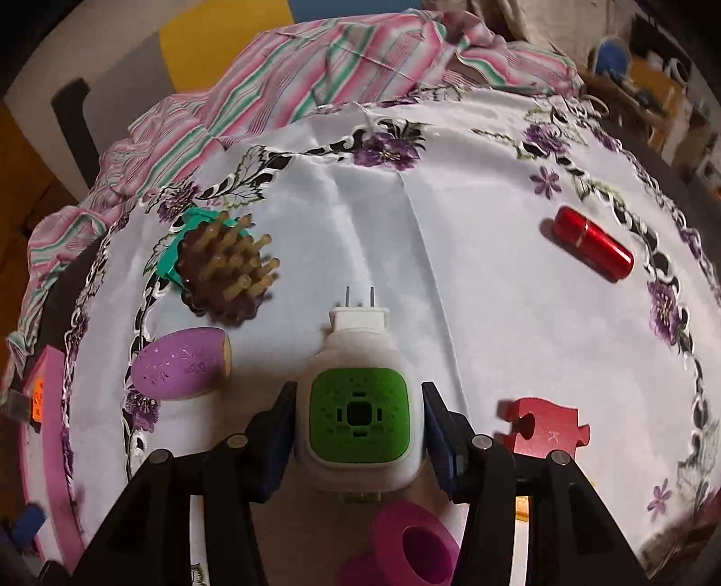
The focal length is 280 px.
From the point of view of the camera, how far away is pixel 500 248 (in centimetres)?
16.0

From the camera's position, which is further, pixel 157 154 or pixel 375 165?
pixel 157 154

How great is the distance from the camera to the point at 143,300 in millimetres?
185

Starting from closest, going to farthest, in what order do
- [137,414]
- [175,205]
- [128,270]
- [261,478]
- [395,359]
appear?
[261,478]
[395,359]
[137,414]
[128,270]
[175,205]

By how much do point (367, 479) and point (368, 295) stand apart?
0.10 metres

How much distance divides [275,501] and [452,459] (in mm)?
93

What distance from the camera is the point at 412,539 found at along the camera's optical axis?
0.08 metres

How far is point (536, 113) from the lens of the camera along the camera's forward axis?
23.5 cm

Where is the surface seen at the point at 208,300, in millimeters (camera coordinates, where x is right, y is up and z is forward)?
(-76, 8, 127)

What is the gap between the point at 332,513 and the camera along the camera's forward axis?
4.16 inches

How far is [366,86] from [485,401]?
46.1cm

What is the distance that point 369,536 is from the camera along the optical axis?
0.10 meters

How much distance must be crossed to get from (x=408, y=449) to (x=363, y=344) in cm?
4.2

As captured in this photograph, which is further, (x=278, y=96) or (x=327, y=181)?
(x=278, y=96)

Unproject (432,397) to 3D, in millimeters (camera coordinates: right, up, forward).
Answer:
(28, -31, 99)

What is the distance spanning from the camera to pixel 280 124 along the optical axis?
0.39m

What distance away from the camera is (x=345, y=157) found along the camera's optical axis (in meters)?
0.23

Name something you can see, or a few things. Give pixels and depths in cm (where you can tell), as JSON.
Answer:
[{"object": "brown bristle brush", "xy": [223, 275], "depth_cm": 13.0}, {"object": "red cylinder", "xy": [593, 243]}, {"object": "magenta ring", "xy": [412, 548]}, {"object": "purple oval block", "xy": [180, 363], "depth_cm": 12.9}]
